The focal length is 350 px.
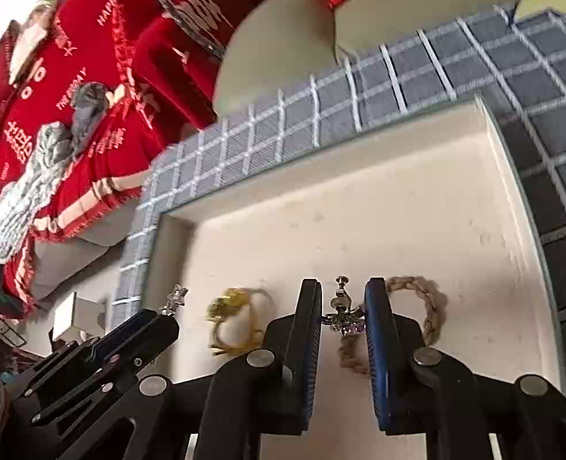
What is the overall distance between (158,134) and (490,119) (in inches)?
32.42

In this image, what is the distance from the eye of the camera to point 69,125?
1.462 metres

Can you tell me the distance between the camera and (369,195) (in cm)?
22.9

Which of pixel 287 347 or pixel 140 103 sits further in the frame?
pixel 140 103

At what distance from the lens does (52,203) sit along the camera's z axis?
1.310 m

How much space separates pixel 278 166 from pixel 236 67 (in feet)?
1.466

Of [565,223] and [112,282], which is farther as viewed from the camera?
[112,282]

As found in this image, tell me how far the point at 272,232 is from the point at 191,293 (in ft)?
0.313

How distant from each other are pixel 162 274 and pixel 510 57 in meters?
0.348

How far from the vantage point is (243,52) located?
623 mm

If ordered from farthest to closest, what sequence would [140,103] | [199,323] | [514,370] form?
[140,103] > [199,323] > [514,370]

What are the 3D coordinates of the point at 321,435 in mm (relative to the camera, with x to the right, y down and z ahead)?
(18, 119, 178)

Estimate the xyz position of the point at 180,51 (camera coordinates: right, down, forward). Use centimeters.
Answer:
(-25.2, -40.3, 72.0)

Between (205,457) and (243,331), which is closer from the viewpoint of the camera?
(205,457)

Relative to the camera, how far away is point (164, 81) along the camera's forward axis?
0.759m

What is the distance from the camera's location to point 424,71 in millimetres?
251

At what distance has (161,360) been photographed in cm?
28.2

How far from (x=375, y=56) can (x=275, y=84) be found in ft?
0.841

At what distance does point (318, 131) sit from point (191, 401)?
0.261 meters

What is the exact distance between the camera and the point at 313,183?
0.260 meters

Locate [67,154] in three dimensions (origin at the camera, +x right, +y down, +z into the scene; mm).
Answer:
(-991, -312, 1361)

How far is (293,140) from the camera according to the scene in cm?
31.2

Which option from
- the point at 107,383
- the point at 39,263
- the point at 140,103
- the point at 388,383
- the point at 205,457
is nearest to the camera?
the point at 205,457
